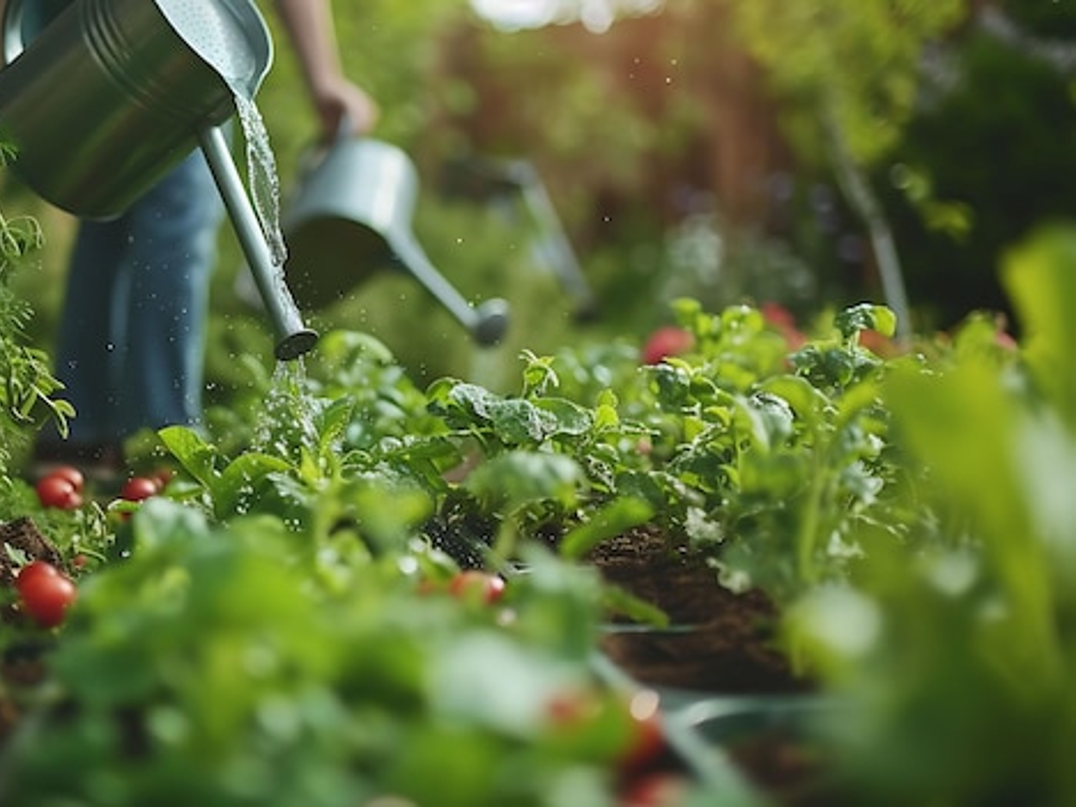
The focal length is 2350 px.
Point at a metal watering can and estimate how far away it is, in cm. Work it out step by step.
Position in the image: (366, 233)
Edge pixels: (302, 175), (495, 343)
Size in pixels = sqrt((495 - 302)**2 + (343 - 175)**2) = 256 px
Actual size ~ 30.1 cm
Distance from the camera = focal length * actual size / size in pixels = 2350 * 30.1 / 256 = 276.3 cm
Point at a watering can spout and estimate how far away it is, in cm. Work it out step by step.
Position in the image: (258, 254)
Edge pixels: (205, 129), (300, 355)
Size in pixels = sqrt((300 - 205)**2 + (355 - 129)**2) = 245 px
Actual size ~ 20.7 cm
Distance from the camera = focal length * actual size / size in pixels = 2350 * 20.7 / 245 = 198.6 cm
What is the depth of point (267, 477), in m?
1.887
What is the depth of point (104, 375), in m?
2.590
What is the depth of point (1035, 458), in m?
1.313
